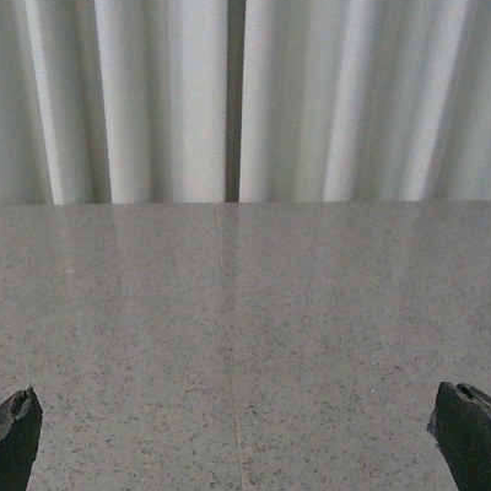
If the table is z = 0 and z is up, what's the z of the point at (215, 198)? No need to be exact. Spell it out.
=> zero centimetres
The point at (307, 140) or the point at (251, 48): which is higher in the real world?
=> the point at (251, 48)
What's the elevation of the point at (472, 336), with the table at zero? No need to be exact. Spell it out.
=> zero centimetres
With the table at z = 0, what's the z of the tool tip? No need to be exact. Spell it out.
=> sixteen centimetres
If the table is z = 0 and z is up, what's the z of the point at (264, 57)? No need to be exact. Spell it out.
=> seventeen centimetres
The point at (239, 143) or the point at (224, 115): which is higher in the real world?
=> the point at (224, 115)
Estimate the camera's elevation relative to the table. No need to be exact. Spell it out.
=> twenty-three centimetres
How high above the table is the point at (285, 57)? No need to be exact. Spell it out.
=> seventeen centimetres
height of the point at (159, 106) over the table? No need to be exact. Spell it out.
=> twelve centimetres
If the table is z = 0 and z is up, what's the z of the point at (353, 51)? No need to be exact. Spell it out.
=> eighteen centimetres
